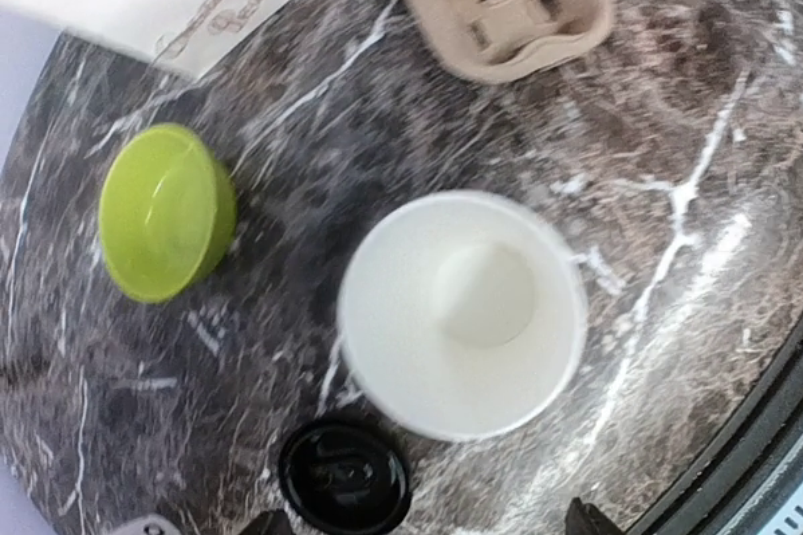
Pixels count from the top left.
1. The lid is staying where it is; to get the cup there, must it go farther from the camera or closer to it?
Farther.
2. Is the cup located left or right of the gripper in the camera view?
Right.
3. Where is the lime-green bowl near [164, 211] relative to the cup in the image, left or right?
Left.
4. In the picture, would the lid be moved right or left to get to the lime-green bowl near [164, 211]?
Left.
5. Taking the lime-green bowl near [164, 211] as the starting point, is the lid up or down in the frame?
Down.
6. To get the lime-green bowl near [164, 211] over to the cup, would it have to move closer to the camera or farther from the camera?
Closer.
